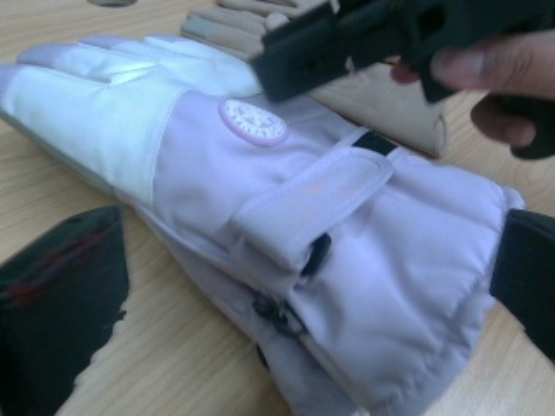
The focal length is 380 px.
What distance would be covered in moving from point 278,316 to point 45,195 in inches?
6.01

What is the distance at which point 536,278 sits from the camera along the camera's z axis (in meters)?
0.078

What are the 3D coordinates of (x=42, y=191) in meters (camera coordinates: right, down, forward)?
(-0.129, -0.009, 0.203)

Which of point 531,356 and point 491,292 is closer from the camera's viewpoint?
point 491,292

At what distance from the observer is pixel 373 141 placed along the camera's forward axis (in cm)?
15.5

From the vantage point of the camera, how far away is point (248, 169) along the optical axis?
0.460ft

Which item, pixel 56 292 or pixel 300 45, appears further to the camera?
pixel 300 45

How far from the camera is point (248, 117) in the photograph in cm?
15.1

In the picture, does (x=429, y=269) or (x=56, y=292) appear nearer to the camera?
(x=56, y=292)

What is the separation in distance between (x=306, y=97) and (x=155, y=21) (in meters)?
0.226

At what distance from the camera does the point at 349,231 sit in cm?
13.1

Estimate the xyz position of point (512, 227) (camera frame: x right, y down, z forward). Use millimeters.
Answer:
(52, 4, 84)

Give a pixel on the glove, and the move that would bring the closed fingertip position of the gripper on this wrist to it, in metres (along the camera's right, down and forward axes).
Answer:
(193, 146), offset (-0.041, -0.030, 0.029)

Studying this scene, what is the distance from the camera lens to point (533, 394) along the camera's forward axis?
0.581ft

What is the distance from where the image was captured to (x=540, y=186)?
0.909 ft

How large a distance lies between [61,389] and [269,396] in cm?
11.0

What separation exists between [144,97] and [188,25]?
202 mm

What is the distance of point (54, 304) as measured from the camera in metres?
0.062
